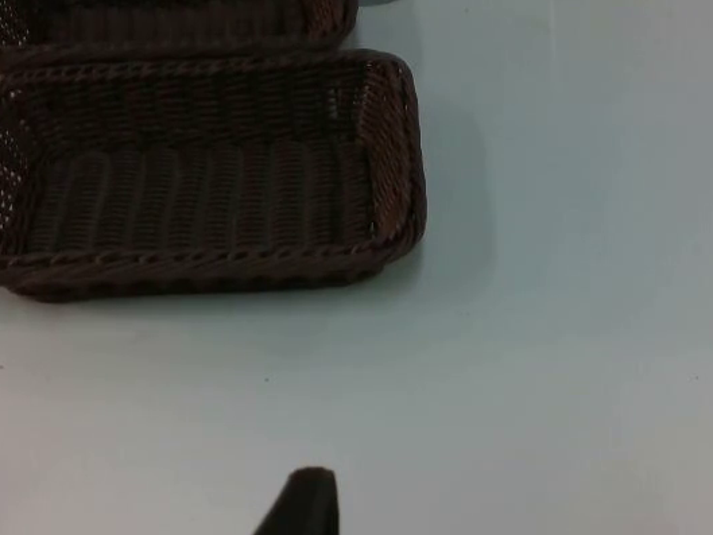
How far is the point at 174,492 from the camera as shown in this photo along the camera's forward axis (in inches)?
16.65

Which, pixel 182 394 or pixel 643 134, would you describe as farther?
pixel 643 134

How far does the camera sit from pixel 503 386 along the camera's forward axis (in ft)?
1.484

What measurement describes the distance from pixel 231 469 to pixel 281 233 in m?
0.163

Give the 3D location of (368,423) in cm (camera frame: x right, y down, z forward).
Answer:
(0.7, 8.5, 44.2)

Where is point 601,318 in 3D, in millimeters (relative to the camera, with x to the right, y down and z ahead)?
(144, 30, 479)

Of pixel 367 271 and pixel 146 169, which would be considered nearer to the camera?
pixel 367 271

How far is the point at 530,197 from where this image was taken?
55.2cm

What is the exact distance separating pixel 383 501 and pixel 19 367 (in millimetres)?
231

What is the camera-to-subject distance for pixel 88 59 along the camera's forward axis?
22.85 inches

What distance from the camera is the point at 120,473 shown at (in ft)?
1.421

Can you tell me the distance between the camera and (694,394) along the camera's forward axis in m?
0.440

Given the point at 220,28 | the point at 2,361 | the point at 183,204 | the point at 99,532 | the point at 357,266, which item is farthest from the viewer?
the point at 220,28

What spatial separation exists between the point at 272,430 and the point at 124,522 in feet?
0.284

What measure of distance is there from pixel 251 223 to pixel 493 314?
16.9 centimetres

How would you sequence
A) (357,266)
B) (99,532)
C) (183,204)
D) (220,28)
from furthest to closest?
(220,28) → (183,204) → (357,266) → (99,532)

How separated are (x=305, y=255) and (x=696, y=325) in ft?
0.748

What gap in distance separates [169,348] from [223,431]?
0.070m

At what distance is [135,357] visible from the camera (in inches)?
19.07

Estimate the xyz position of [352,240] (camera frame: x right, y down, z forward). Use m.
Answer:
(-0.003, -0.017, 0.520)

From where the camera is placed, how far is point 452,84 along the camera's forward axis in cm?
64.4

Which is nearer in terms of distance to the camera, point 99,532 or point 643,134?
point 99,532

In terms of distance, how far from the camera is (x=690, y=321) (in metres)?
0.473
